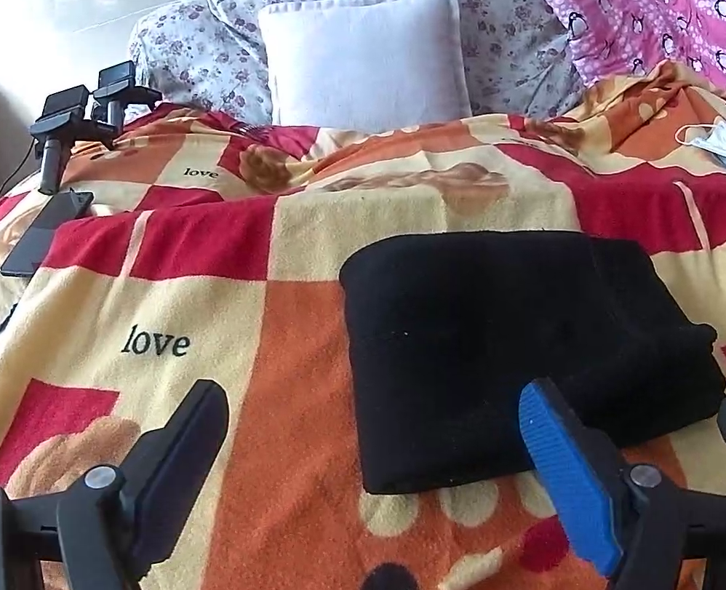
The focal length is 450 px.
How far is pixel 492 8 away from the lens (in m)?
0.801

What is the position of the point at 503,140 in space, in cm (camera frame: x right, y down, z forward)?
(20.5, -22.4, 60.4)

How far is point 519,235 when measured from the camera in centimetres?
26.3

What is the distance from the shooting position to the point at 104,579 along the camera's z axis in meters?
0.049

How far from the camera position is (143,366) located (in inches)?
11.08

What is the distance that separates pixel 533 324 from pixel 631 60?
94.9 cm

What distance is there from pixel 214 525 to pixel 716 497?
0.683 ft

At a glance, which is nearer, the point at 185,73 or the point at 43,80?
the point at 185,73

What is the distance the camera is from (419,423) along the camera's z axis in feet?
0.615

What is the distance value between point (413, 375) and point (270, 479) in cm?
9.4

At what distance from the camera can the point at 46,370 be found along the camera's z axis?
0.895 ft

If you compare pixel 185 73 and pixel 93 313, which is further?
pixel 185 73

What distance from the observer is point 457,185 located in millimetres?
344

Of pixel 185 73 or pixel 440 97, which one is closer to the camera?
pixel 440 97

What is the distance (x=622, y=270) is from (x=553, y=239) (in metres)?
0.049

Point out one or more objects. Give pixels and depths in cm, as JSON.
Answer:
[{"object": "white pillow", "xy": [360, 58], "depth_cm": 73.2}, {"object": "black pants", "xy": [513, 349], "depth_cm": 21.5}]

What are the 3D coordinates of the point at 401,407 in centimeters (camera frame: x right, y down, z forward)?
(1.7, 5.0, 19.2)

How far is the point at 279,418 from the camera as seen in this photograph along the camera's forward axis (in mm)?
247
